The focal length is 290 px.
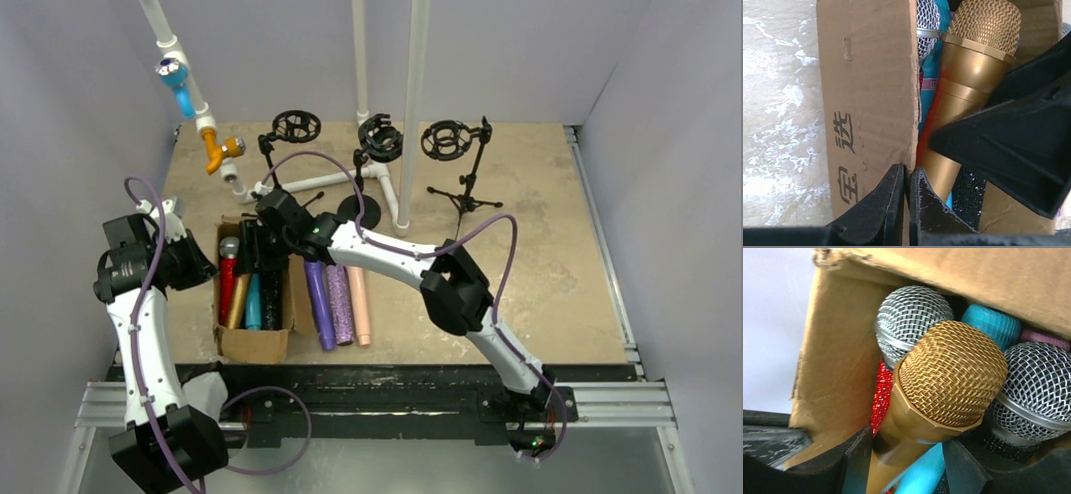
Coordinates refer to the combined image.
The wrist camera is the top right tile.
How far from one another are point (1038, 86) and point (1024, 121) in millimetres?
52

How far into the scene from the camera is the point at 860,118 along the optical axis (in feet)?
0.61

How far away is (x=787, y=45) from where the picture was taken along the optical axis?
0.27m

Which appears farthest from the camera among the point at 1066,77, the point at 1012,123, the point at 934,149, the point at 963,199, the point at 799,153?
the point at 799,153

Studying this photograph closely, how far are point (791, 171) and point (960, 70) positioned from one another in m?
0.19

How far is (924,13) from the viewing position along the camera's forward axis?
179 mm

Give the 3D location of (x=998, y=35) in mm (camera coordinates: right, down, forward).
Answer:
(57, -54, 178)

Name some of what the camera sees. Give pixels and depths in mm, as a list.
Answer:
- cardboard box [870, 93]: 169 mm

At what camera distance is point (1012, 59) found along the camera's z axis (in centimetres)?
18.6

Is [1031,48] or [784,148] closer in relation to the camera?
[1031,48]

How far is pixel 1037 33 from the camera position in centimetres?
22.1

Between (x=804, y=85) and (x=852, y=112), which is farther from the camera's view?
(x=804, y=85)

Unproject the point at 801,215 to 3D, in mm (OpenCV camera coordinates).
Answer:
(-104, 92, 295)

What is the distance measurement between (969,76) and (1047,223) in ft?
0.47

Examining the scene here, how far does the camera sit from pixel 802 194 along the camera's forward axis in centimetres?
29.2

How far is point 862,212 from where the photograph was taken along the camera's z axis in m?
0.09

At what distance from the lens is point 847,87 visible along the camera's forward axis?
0.654 feet
